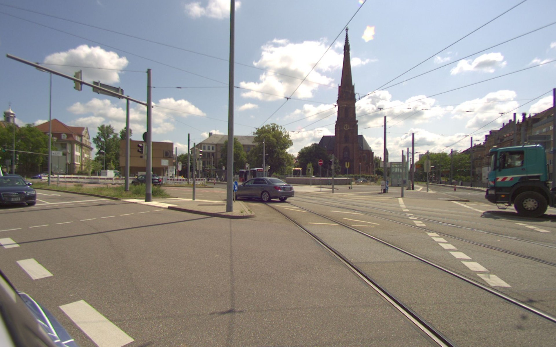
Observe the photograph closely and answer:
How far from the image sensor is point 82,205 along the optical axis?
15.2 meters

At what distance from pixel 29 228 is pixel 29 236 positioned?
1644 millimetres

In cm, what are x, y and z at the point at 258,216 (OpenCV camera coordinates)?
(-55, 156, 1050)

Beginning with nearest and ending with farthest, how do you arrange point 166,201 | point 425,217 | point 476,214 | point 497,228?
point 497,228, point 425,217, point 476,214, point 166,201

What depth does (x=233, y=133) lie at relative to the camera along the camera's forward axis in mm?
11003

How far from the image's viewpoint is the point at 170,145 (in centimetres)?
5544

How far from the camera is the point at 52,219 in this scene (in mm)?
10503

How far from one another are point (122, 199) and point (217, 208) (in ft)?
28.0

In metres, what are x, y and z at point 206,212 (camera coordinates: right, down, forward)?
(-2.60, 1.49, 11.13)

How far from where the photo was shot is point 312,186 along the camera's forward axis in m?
55.1

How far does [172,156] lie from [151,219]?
159 ft

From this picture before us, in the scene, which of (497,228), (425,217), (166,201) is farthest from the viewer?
(166,201)

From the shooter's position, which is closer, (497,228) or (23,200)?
(497,228)

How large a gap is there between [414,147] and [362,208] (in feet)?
91.1

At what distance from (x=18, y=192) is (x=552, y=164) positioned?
22.8 metres

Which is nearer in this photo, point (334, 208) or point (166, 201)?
point (334, 208)

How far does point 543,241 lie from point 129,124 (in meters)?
23.1

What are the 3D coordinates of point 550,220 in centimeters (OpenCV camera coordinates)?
(1006, 170, 1052)

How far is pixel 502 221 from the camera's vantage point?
994 cm

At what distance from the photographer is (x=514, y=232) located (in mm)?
7794

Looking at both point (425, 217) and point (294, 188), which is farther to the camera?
point (294, 188)

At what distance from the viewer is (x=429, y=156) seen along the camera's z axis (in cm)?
3414

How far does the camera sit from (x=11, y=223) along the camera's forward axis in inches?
378
